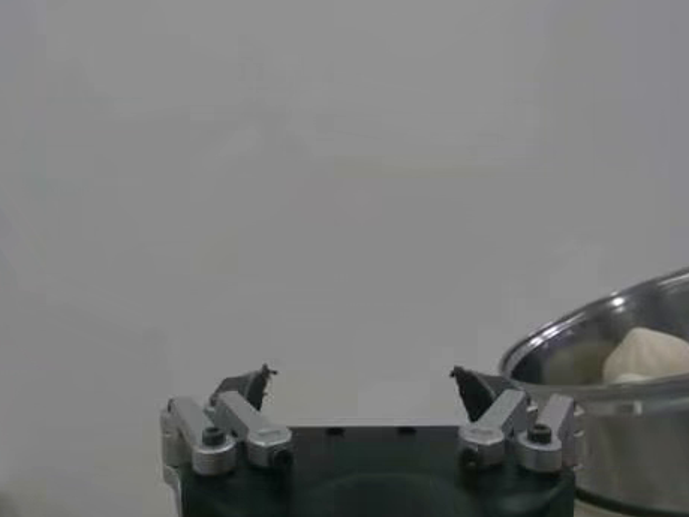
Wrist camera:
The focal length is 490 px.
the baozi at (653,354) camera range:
0.389 m.
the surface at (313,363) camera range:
0.649 m.
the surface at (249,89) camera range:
0.650 m.
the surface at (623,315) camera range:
0.453 m.
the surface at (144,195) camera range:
0.641 m.
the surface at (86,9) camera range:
0.635 m.
